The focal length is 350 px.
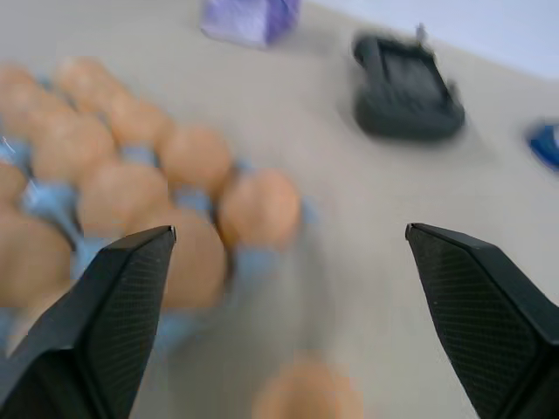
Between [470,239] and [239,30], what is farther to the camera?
[239,30]

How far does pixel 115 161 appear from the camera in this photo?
0.587ft

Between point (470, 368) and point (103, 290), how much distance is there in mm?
76

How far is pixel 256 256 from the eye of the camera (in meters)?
0.164

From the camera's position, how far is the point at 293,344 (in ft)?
0.533

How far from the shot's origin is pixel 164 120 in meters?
0.224

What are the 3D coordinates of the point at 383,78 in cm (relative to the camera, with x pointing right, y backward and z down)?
(10.7, -33.6, -12.5)

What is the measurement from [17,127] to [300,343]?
21.3 centimetres

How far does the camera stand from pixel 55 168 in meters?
0.179

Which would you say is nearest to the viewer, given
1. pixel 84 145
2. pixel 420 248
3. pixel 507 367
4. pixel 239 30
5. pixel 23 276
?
pixel 507 367

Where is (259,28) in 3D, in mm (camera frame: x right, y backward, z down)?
(-19, -443, -231)

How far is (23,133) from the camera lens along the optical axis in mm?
206

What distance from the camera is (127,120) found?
0.214 m

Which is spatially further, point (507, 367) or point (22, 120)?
point (22, 120)

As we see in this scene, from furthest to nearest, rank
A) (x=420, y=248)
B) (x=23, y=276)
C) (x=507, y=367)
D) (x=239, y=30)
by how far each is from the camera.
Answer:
1. (x=239, y=30)
2. (x=23, y=276)
3. (x=420, y=248)
4. (x=507, y=367)

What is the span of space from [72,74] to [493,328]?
0.938ft

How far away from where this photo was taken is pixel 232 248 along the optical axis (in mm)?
167

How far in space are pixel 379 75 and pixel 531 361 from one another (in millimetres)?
329

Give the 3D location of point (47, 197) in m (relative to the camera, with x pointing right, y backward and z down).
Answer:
(-0.107, -0.161, -0.004)

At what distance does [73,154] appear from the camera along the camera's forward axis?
18.3 centimetres

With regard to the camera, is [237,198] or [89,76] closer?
[237,198]

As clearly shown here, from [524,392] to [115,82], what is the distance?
0.290 metres
